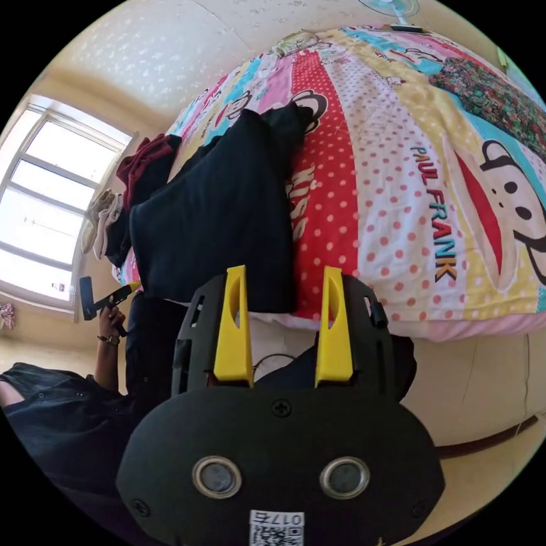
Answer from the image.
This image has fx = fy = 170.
From where the picture was taken, the spot at [411, 216] is about 12.3 centimeters away.
The distance between the lens and the spot at [397, 202] is 13.3 centimeters.
Seen from the camera, the spot at [277, 161] lies at a depth of 18.5 centimeters.
The distance from the camera to the spot at [256, 202] comes out to 18.3 centimeters.
The Euclidean distance from the spot at [411, 216] to the spot at [191, 125] measures 95.9 centimeters.
Seen from the camera, the spot at [256, 207] lies further off than the spot at [312, 414] by about 14.2 centimeters.
The camera depth at the spot at [191, 125] is 60.3 centimeters.
